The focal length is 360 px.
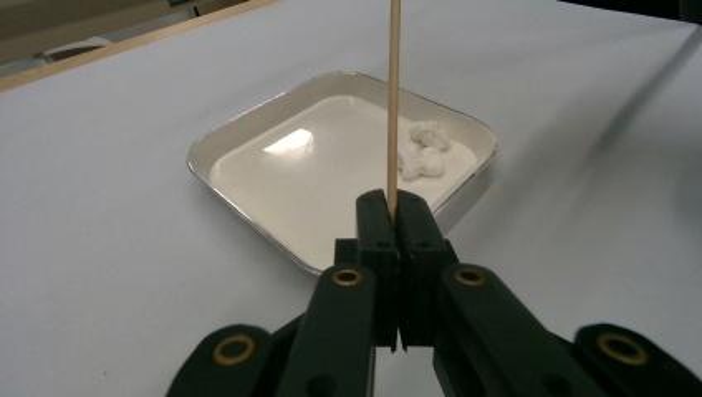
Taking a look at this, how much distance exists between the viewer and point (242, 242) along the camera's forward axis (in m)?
0.191

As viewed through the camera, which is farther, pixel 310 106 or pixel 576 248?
pixel 310 106

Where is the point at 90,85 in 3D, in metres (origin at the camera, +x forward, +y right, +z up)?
(0.324, -0.236, 0.103)

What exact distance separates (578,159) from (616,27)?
254mm

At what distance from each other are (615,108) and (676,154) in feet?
0.188

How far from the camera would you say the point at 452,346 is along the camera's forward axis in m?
0.068

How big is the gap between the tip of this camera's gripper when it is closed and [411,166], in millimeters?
108

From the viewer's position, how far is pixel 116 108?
0.294 meters

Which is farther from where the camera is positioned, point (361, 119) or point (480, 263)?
point (361, 119)

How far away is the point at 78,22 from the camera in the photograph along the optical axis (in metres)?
1.218

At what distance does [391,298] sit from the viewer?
0.263 ft

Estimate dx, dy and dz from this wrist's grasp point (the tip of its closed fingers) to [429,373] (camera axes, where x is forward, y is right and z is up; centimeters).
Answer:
(2.9, 2.1, -6.3)

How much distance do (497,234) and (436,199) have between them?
3.8cm

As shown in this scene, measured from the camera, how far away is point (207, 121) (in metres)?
0.275

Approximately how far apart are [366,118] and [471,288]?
8.42 inches

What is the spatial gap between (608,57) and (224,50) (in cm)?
37.2

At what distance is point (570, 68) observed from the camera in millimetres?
316

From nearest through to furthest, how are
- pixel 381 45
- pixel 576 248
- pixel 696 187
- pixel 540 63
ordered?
pixel 576 248 → pixel 696 187 → pixel 540 63 → pixel 381 45

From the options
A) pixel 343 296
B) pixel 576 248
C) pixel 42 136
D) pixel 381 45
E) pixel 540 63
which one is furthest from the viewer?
pixel 381 45

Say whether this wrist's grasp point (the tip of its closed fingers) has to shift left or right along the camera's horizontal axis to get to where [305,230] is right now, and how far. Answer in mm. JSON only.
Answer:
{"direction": "left", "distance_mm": 34}

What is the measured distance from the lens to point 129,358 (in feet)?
0.490

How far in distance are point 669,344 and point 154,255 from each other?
238 millimetres

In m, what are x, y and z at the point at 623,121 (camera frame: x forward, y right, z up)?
(0.255, 0.197, 0.055)

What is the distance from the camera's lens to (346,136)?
0.826ft

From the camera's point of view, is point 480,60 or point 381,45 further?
point 381,45

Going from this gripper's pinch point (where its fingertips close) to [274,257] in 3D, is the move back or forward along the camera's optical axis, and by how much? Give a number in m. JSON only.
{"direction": "forward", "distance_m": 0.071}

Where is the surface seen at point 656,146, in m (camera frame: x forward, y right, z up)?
(0.235, 0.203, 0.034)
